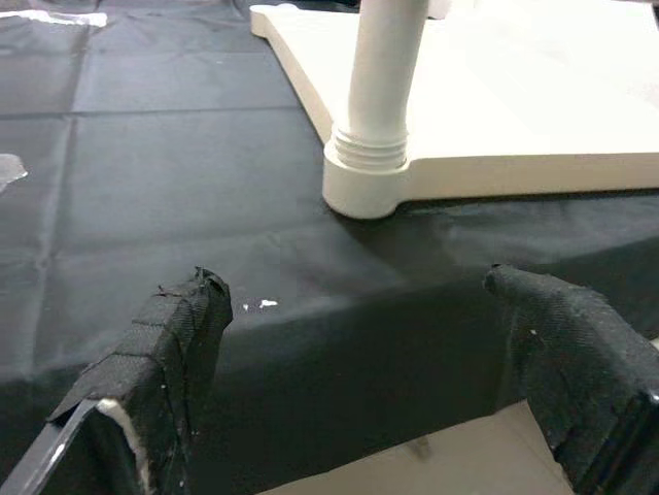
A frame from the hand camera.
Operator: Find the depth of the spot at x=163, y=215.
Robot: 26 centimeters.
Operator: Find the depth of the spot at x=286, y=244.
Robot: 25 centimeters.
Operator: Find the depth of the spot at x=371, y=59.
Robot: 22 centimeters.
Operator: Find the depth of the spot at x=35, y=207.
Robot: 26 centimeters.
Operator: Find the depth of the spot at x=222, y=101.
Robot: 41 centimeters.
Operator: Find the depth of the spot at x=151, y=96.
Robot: 41 centimeters.
